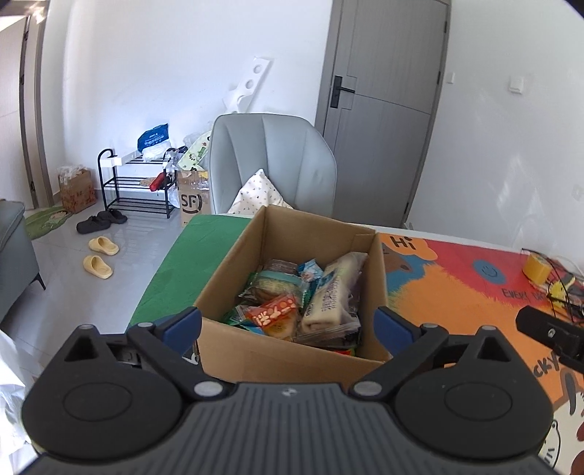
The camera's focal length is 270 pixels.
Q: What's the depth to the plain brown cardboard box @ (252, 350), in feet?
A: It's 0.6 feet away.
Q: With the grey chair @ (274, 161) as zero, what's the depth of the spot at (158, 197), in feet?
A: Something like 3.3 feet.
Q: how far between the plain brown cardboard box @ (252, 350) and the grey chair @ (274, 161)
Use feet.
A: Roughly 2.6 feet.
Q: How far off is the spot at (204, 360) from whoever took this picture, in feet?
A: Its depth is about 0.7 feet.
Q: Depth comparison between the spot at (430, 92) and the spot at (179, 271): which is farther?
A: The spot at (430, 92) is the farther one.
